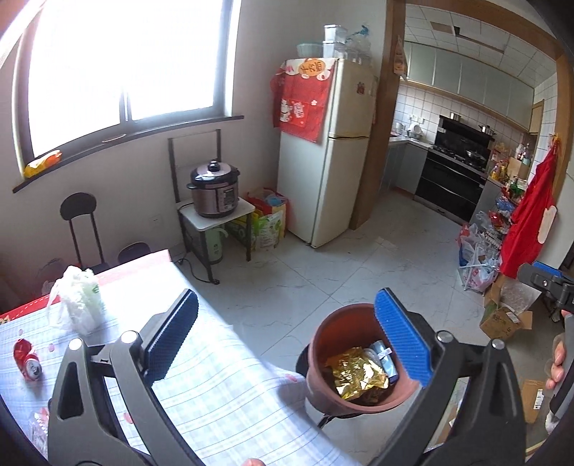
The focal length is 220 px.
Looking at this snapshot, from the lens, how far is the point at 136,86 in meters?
0.852

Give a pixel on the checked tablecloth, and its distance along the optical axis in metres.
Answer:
[222,387], 0.260 metres

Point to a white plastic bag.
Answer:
(81, 305)

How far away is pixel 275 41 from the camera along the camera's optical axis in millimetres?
1154

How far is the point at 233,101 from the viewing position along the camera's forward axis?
4.165 ft

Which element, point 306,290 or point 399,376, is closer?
point 399,376

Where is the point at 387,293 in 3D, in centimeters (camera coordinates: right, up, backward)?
(4.9, -3.1, -9.7)

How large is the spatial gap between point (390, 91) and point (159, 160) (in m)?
1.714

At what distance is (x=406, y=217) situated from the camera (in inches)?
90.86

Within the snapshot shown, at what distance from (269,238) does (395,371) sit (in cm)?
131.3

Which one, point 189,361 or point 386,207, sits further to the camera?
point 386,207

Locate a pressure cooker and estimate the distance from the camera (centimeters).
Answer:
(215, 189), 107.2 centimeters

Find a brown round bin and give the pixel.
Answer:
[316, 355]

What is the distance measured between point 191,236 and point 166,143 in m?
0.627

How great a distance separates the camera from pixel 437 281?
58.29 inches

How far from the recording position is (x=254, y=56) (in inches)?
45.06

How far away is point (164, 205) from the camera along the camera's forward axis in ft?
4.155

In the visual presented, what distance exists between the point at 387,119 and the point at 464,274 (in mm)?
1512

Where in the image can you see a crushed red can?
(25,358)

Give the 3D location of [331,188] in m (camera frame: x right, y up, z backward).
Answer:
(0.291, 0.280, -1.441)

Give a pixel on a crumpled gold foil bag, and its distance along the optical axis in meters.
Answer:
[359,373], 0.393 meters

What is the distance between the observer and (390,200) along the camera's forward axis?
102.96 inches

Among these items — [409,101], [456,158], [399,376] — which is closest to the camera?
[399,376]
